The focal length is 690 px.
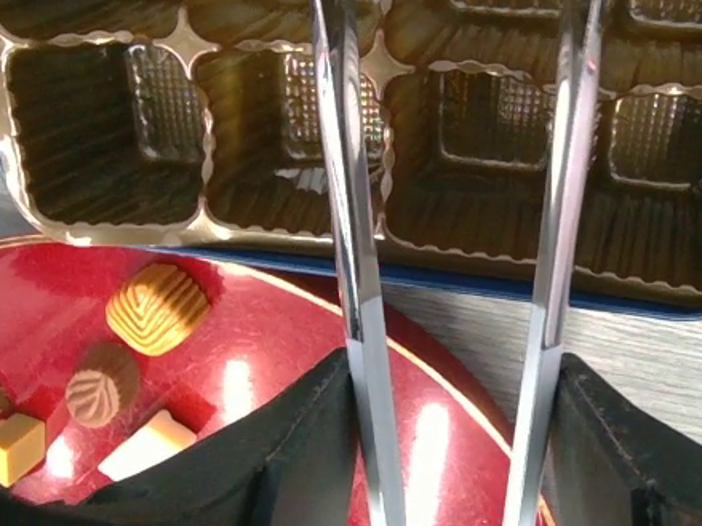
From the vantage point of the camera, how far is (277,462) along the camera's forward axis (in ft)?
0.283

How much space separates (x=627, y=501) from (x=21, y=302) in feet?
0.865

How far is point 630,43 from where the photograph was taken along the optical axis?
0.160 metres

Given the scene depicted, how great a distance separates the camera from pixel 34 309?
28.5cm

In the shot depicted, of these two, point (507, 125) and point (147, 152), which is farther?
point (147, 152)

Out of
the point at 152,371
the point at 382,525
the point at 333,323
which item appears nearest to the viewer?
the point at 382,525

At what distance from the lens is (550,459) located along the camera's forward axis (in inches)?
5.13

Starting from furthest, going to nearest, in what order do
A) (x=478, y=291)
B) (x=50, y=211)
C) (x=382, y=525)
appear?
(x=50, y=211) → (x=478, y=291) → (x=382, y=525)

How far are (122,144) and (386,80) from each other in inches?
3.79

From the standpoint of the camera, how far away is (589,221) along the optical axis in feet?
0.566

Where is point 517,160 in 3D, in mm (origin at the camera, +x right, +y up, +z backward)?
(48, 30, -196)

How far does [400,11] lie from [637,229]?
3.12 inches

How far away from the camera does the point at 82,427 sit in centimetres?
31.4

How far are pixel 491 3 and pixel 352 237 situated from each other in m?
0.095

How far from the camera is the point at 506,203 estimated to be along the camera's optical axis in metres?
0.183

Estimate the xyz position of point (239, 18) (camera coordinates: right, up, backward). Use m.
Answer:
(-0.025, 0.057, -0.169)

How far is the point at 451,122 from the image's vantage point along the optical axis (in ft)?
0.646

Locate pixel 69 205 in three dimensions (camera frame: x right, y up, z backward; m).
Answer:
(-0.070, 0.014, -0.188)

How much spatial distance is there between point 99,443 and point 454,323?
0.567 ft

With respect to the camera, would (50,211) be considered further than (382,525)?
Yes

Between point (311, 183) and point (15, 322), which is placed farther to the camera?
point (15, 322)

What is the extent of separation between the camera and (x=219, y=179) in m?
0.180
